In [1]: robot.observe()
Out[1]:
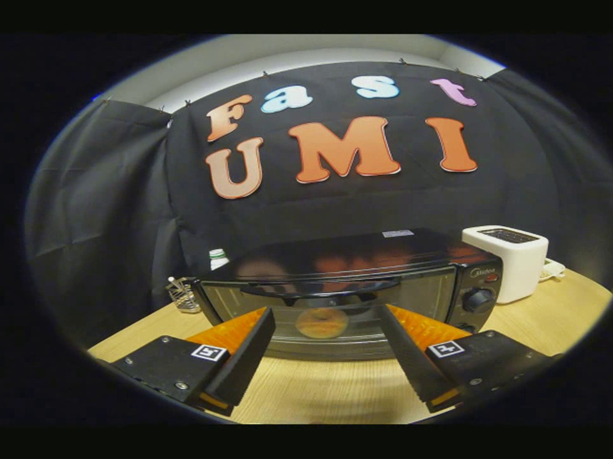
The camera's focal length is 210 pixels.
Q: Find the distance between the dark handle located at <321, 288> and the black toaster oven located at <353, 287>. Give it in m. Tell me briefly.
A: Around 0.029 meters, point to point.
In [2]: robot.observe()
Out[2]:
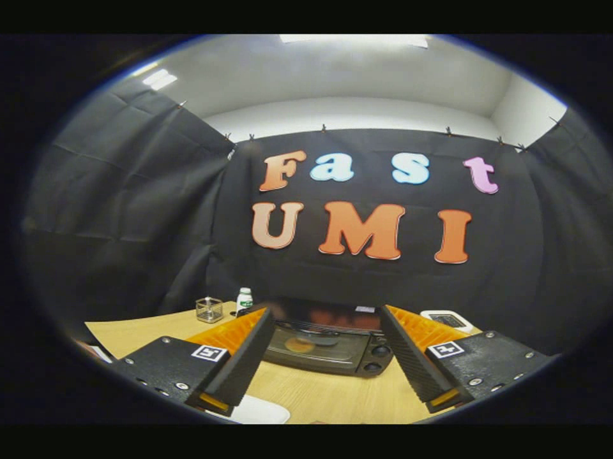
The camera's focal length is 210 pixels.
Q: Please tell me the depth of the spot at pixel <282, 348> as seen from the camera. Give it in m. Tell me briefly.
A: About 0.405 meters.
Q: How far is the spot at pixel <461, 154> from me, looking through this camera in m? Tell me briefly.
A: Approximately 0.796 meters.
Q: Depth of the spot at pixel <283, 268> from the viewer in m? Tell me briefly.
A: The depth is 1.072 meters.
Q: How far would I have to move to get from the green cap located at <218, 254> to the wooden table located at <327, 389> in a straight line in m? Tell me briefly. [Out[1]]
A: I'd say 0.402 meters.
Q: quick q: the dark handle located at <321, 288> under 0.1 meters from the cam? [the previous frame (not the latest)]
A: No
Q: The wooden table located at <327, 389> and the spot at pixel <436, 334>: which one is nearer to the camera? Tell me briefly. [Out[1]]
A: I'd say the spot at pixel <436, 334>.
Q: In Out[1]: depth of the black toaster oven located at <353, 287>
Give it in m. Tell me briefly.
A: 0.177 meters or so.
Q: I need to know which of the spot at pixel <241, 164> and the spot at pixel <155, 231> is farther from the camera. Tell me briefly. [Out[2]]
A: The spot at pixel <241, 164> is more distant.
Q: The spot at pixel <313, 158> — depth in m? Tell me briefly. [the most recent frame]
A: Depth: 1.097 meters.
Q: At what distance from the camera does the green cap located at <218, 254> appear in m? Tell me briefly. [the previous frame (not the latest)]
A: Roughly 0.472 meters.
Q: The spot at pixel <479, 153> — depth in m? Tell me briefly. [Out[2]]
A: Approximately 0.754 meters.
